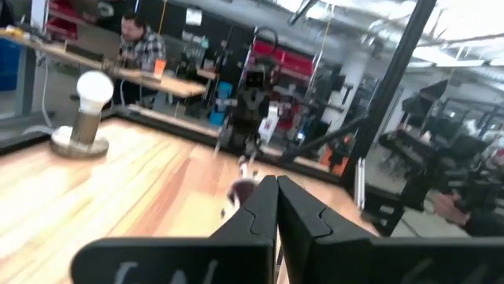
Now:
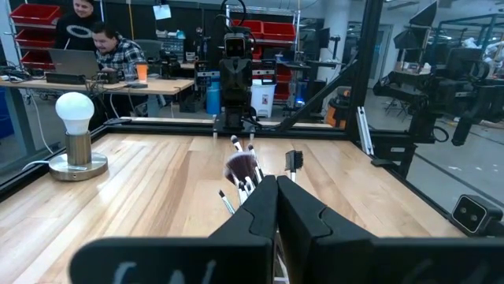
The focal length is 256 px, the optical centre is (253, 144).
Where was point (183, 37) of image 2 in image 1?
[207, 46]
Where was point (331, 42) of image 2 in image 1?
[344, 88]
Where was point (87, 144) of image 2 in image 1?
[95, 126]
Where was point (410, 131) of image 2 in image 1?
[402, 195]
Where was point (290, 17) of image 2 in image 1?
[312, 56]
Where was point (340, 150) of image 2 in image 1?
[332, 194]
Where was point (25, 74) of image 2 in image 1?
[46, 39]
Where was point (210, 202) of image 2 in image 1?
[199, 215]
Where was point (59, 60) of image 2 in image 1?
[83, 34]
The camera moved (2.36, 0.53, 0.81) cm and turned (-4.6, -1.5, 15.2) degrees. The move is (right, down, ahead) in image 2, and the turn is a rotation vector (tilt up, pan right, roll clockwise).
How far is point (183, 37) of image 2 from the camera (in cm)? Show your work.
Same point in image 1: (207, 46)
Lens distortion: small
With the camera's turn undone = (207, 46) rotated by (4.6, 1.5, -15.2) degrees = (185, 38)
Shift in x = 185 - 183 = 2 px, too small to triangulate
Depth ≈ 371.9 cm
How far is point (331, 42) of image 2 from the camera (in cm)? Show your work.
Same point in image 1: (344, 88)
Lens distortion: small
With the camera's turn undone = (344, 88) rotated by (4.6, 1.5, -15.2) degrees = (333, 42)
Shift in x = 333 - 331 = 2 px, too small to triangulate
Depth ≈ 405.6 cm
